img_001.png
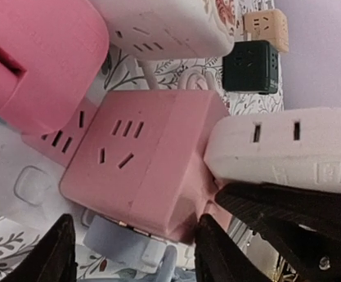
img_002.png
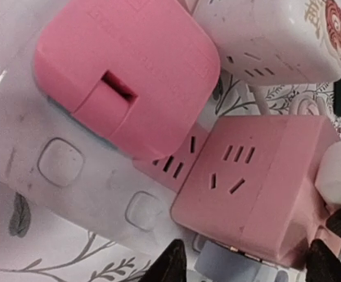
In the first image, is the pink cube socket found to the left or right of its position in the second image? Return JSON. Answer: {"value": "left"}
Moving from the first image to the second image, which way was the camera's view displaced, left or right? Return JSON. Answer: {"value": "left"}
